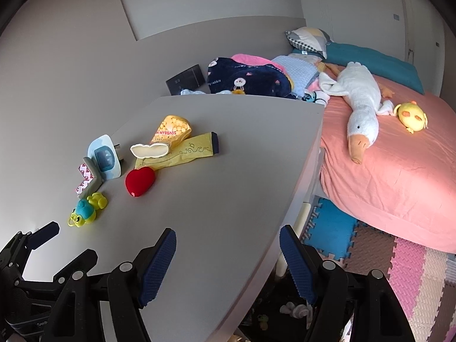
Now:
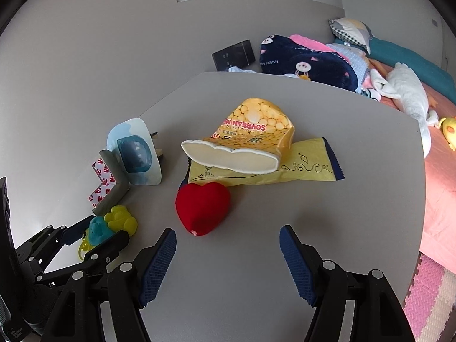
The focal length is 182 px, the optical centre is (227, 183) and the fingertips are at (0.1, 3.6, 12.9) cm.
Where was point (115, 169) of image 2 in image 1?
[93, 170]
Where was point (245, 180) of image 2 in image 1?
[162, 164]
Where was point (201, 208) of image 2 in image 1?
[136, 180]
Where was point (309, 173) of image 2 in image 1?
[195, 153]
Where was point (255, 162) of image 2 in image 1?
[160, 150]
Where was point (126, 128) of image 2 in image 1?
[99, 142]
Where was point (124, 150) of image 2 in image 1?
[99, 156]
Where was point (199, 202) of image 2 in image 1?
[136, 178]
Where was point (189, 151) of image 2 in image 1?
[134, 152]
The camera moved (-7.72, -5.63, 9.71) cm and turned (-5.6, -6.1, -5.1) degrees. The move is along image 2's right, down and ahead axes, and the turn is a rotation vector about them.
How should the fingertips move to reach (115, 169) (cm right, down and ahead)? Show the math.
Match in image 1: (93, 170)
Lens distortion: too large to triangulate
Depth by eye ≈ 18.4 cm
Right of the camera ≈ -13.3 cm
Down from the camera ≈ -1.6 cm
Offset = (right, down, depth) - fingertips = (-13.3, -1.6, 18.4) - (0.1, 3.6, 12.9) = (-13.4, -5.2, 5.5) cm
Would the fingertips close on that exact spot? no
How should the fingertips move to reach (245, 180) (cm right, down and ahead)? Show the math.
Match in image 1: (162, 164)
Lens distortion: too large to triangulate
Depth by eye ≈ 15.2 cm
Right of the camera = (x - centre x) · depth / focal length = (245 - 227) · 15.2 / 182 = 1.5 cm
Down from the camera = (y - centre y) · depth / focal length = (180 - 183) · 15.2 / 182 = -0.3 cm
Offset = (right, down, depth) - fingertips = (1.5, -0.3, 15.2) - (0.1, 3.6, 12.9) = (1.4, -3.9, 2.3) cm
Would the fingertips close on that exact spot? no
